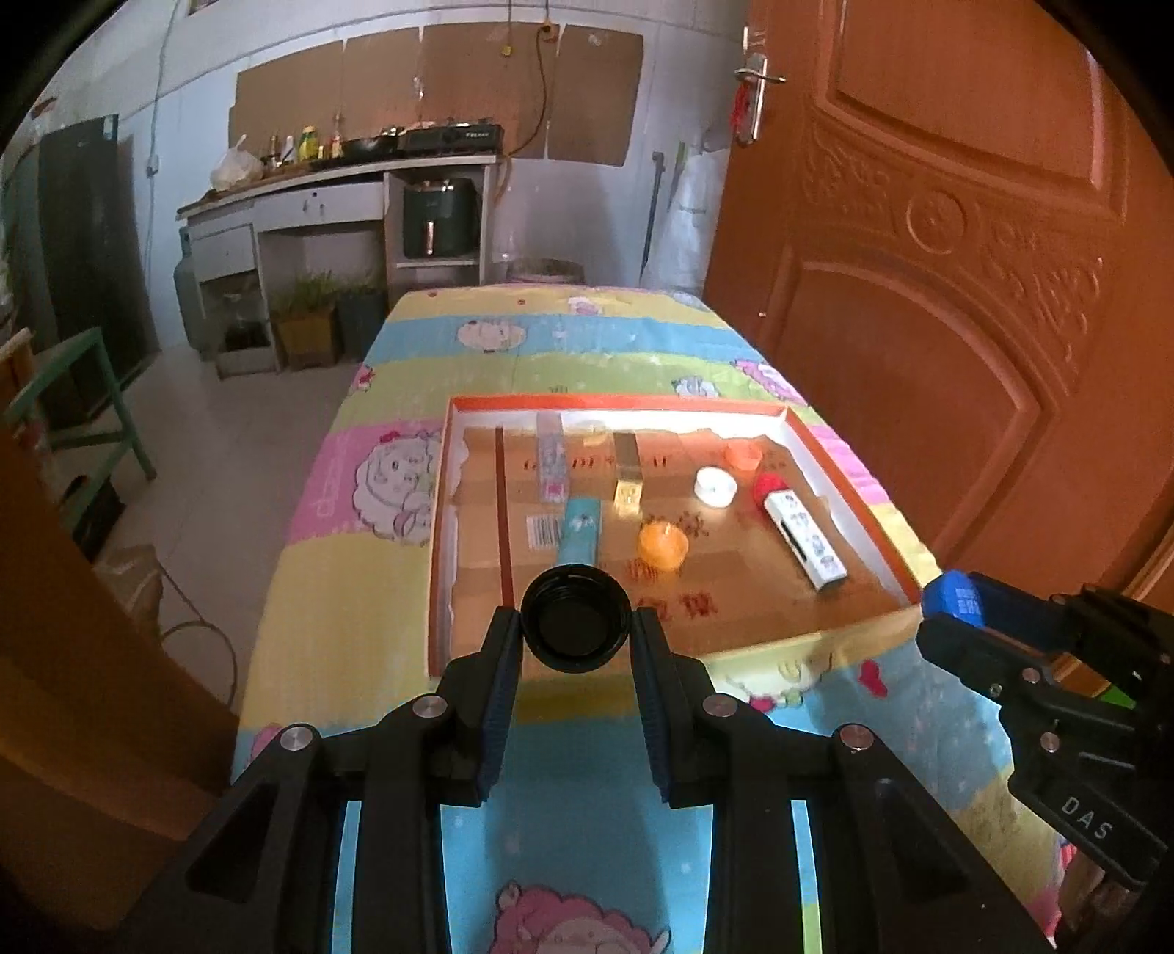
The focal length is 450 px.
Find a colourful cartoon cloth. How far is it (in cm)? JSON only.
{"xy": [412, 382], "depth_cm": 41.4}
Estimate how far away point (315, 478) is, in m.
0.30
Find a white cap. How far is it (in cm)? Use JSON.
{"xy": [714, 486], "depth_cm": 31.4}
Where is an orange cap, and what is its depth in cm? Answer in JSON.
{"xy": [662, 545], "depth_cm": 26.8}
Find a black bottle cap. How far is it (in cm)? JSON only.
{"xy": [577, 621], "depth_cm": 12.6}
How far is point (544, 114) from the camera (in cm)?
130.4
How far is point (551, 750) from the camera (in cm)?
18.6
